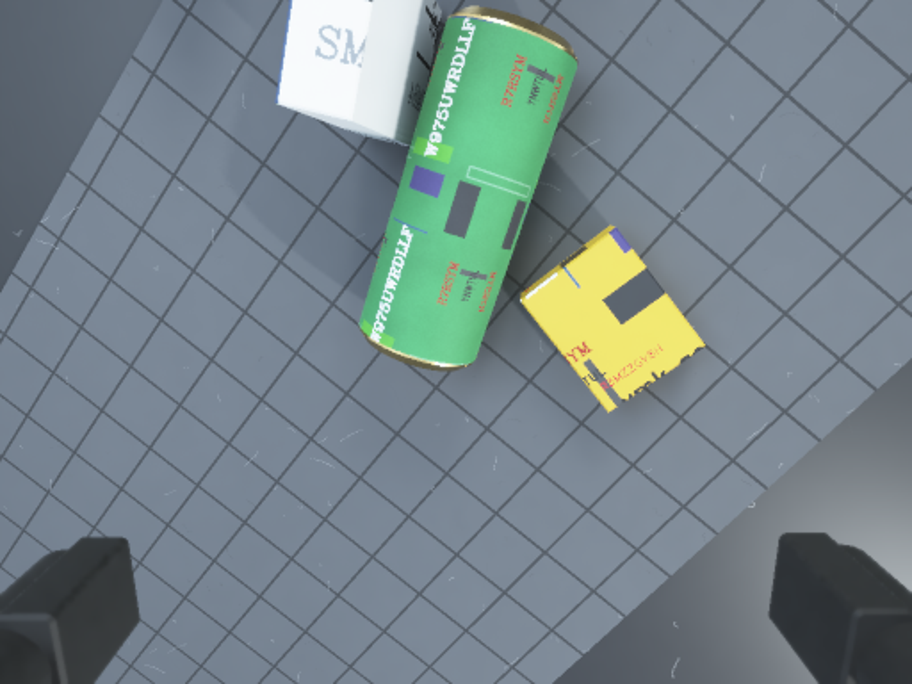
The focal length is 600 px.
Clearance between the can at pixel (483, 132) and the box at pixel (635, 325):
0.010 m
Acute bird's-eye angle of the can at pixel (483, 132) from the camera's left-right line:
72 degrees
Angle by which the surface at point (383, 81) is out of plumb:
0 degrees
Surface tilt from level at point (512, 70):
12 degrees
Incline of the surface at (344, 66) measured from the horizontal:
0 degrees
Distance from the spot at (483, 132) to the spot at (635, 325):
0.102 m
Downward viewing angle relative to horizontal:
75 degrees
